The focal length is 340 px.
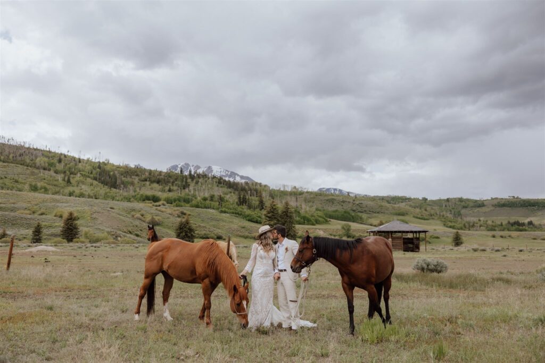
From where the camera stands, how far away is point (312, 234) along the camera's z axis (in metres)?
68.6

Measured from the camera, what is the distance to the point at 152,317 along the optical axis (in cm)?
812

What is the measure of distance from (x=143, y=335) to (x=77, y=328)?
1.57 metres

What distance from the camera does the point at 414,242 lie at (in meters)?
46.2

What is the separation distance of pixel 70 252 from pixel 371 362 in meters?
29.6

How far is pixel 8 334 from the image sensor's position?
20.9ft

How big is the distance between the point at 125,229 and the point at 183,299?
1954 inches

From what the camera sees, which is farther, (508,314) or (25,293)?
(25,293)

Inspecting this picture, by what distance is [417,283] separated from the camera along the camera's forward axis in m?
14.6

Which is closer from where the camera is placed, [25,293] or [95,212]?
[25,293]

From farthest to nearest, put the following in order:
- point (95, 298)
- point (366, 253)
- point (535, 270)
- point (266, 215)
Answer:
1. point (266, 215)
2. point (535, 270)
3. point (95, 298)
4. point (366, 253)

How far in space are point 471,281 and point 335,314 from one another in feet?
30.1

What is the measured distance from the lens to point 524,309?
8906 mm

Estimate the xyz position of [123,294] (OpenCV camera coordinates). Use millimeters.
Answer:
(-4979, 3777, 11406)

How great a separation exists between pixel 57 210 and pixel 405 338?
217 feet

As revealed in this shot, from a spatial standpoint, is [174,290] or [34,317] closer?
[34,317]

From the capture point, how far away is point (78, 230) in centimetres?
4550

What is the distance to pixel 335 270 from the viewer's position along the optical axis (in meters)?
20.1

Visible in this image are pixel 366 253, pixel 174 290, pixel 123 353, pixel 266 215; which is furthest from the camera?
pixel 266 215

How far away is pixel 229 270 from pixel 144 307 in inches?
146

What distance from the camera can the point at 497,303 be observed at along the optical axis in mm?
10094

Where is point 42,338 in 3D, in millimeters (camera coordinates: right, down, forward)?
(-4227, 2893, 6258)

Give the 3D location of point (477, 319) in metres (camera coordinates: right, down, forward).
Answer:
(4.83, 3.26, 8.02)
